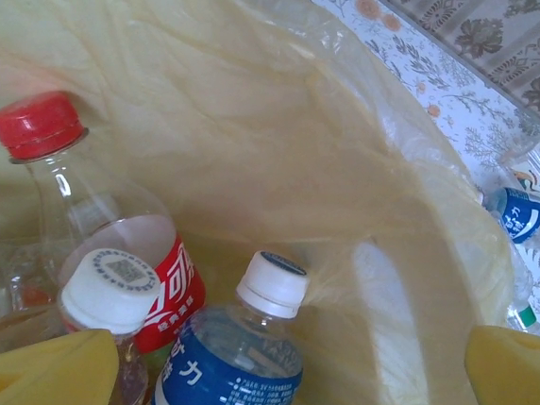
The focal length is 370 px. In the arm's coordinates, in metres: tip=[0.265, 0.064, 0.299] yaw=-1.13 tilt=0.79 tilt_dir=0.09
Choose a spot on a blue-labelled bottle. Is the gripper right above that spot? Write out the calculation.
Blue-labelled bottle: at (228, 381)
Spot straight below the gripper: (235, 333)
Gap right in the picture ≈ -0.004 m
Gap up in the picture ≈ -0.018 m
Picture right, in the arm's axes = (cos(yaw), sin(yaw)) = (cos(-1.13), sin(-1.13)) = (0.427, -0.904)
Picture up, in the arm's axes = (-sin(yaw), cos(yaw)) = (0.904, 0.427)
Move = gap right × picture right + gap up × picture up = -0.004 × (0.427, -0.904) + (-0.018) × (0.904, 0.427) = (-0.018, -0.004) m
Target = tip + move = (0.265, 0.064) + (-0.018, -0.004) = (0.247, 0.060) m
Length of the move = √((-0.018)² + (-0.004)²) = 0.018 m
Lined up (within 0.02 m)? 0.018 < 0.02, so yes
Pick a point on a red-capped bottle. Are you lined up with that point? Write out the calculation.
Red-capped bottle: at (94, 209)
Spot straight below the gripper: (235, 333)
Gap right in the picture ≈ -0.066 m
Gap up in the picture ≈ 0.058 m
Picture right, in the arm's axes = (cos(yaw), sin(yaw)) = (cos(-1.13), sin(-1.13)) = (0.427, -0.904)
Picture up, in the arm's axes = (-sin(yaw), cos(yaw)) = (0.904, 0.427)
Move = gap right × picture right + gap up × picture up = -0.066 × (0.427, -0.904) + 0.058 × (0.904, 0.427) = (0.024, 0.084) m
Target = tip + move = (0.265, 0.064) + (0.024, 0.084) = (0.289, 0.148) m
Length of the move = √(0.024² + 0.084²) = 0.087 m
Lined up (within 0.02 m)? 0.087 ≥ 0.02, so no
